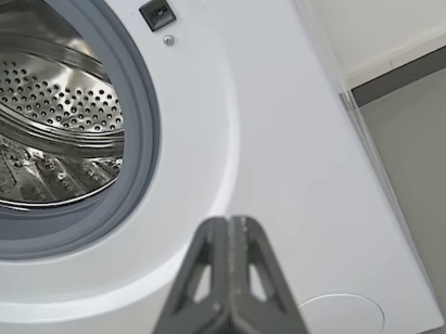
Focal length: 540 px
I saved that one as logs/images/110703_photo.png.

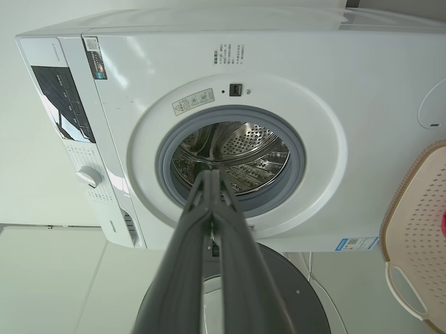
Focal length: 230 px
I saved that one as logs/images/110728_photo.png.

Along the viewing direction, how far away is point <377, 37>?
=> 35.7 cm
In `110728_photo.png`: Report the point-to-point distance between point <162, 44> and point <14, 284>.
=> 177.9 cm
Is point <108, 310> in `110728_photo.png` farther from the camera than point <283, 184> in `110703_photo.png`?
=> Yes
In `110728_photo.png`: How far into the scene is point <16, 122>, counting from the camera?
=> 108.1 cm
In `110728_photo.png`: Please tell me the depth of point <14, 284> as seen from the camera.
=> 130.0 cm
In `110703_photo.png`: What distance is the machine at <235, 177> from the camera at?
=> 49.2 cm
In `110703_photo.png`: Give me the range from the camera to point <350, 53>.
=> 104.6 cm
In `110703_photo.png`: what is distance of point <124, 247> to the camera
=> 56.6 cm
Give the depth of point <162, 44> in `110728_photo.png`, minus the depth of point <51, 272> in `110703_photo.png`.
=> -24.3 cm
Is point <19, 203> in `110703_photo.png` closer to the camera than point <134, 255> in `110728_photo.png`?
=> Yes
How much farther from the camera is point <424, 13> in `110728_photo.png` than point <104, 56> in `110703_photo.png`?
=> 11.6 cm
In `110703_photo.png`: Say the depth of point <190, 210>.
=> 53.5 cm
